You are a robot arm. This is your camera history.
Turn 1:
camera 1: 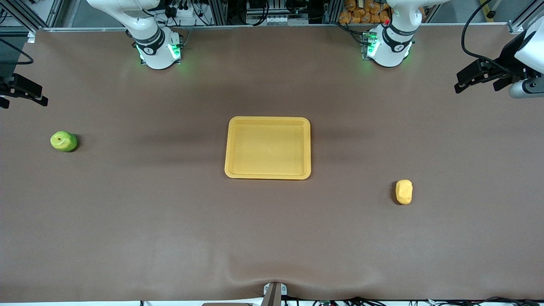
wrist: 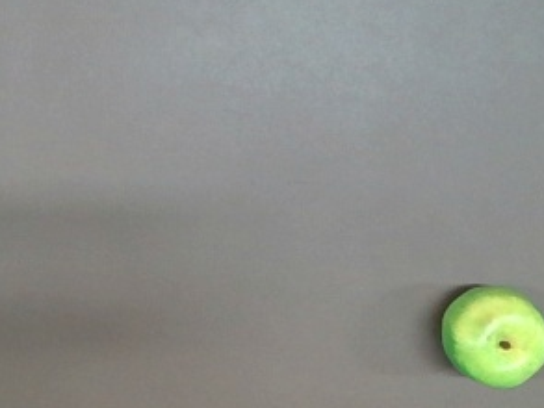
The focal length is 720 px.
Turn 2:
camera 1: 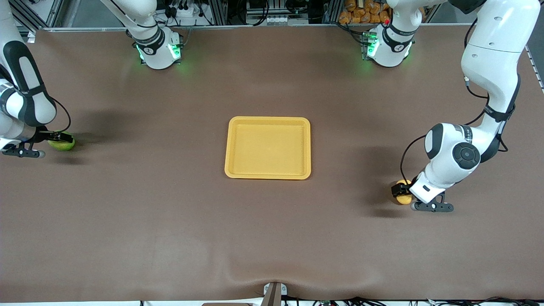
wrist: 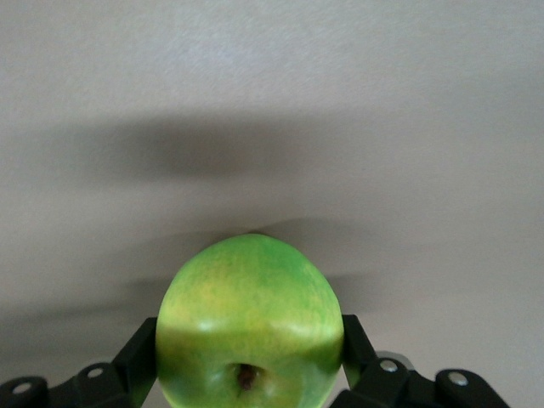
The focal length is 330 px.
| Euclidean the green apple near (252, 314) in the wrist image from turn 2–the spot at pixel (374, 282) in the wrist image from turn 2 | 9.7 cm |
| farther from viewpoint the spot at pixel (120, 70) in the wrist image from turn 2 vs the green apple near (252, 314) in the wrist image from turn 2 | The spot at pixel (120, 70) in the wrist image from turn 2 |
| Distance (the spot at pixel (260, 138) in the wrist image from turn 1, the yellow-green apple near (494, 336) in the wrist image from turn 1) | 24.3 cm |
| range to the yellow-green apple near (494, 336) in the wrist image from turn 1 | 58.1 cm |
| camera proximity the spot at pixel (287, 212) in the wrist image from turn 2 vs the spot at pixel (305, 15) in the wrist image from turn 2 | The spot at pixel (305, 15) in the wrist image from turn 2 |
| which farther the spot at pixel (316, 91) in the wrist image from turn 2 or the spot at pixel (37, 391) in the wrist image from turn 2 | The spot at pixel (316, 91) in the wrist image from turn 2 |
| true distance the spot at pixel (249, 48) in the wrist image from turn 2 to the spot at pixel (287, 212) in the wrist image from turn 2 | 7.9 cm |
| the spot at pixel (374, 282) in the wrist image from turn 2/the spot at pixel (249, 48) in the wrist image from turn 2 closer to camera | The spot at pixel (249, 48) in the wrist image from turn 2 |
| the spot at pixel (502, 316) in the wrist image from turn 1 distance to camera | 58.3 cm |
